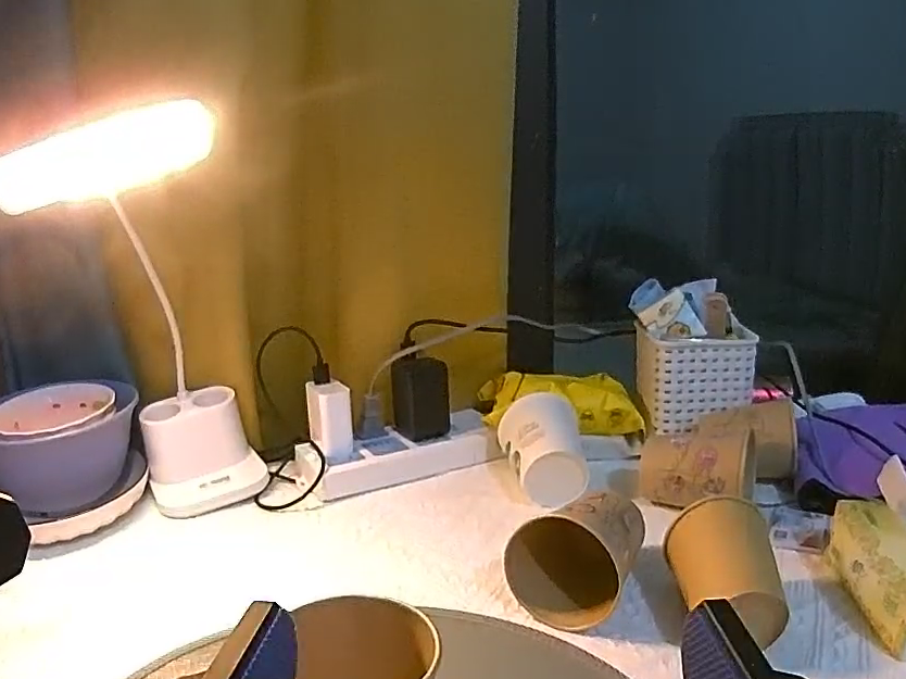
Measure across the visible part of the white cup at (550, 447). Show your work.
True span ≈ 6.0 cm
Edges: (510, 464), (580, 435)
Apparent span = sqrt((580 - 510)^2 + (464 - 435)^2) = 76 px
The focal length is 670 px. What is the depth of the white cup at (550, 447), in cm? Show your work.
Depth = focal length * true span / apparent span = 670 * 6.0 / 76 = 52.9 cm
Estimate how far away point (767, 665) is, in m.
0.092
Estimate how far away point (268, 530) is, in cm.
50.1
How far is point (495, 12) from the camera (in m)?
0.475
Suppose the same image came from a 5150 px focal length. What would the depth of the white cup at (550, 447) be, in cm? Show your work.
Depth = focal length * true span / apparent span = 5150 * 6.0 / 76 = 406.6 cm
